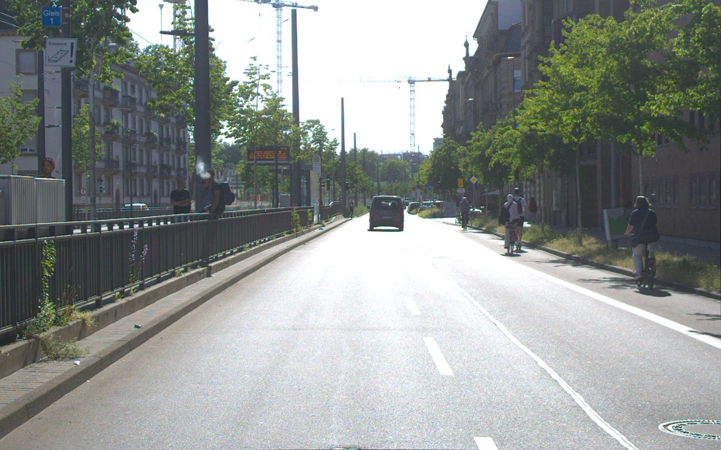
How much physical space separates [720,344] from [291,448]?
7.71m

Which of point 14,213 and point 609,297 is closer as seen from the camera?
point 14,213

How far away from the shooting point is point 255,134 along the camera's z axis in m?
41.9

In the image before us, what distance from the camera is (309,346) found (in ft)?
45.0

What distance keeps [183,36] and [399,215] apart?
39335 millimetres

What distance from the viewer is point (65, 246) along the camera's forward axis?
1195cm

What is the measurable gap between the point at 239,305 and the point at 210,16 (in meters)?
9.65

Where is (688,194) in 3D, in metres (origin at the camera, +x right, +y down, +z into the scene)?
(10.40, -0.81, 40.52)

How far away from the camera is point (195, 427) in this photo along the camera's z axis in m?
8.74

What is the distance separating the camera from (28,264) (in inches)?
428

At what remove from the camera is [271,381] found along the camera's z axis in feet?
35.9

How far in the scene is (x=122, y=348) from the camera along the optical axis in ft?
40.4

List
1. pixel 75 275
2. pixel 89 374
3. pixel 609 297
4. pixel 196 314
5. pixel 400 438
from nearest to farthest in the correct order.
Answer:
pixel 400 438 → pixel 89 374 → pixel 75 275 → pixel 196 314 → pixel 609 297

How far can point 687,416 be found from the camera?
9645 mm

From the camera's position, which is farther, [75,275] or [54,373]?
[75,275]

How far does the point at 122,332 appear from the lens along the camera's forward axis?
45.1 ft

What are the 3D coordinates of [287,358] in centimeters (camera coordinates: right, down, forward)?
(-69, 135, 1265)

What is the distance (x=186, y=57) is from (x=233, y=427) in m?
21.9

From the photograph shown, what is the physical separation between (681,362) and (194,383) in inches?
195

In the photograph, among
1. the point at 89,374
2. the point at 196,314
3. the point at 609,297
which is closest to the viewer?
the point at 89,374

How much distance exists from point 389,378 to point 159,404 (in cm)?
243

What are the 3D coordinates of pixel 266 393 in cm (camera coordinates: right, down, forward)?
(-74, 139, 1040)

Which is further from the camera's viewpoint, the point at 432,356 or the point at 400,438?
the point at 432,356
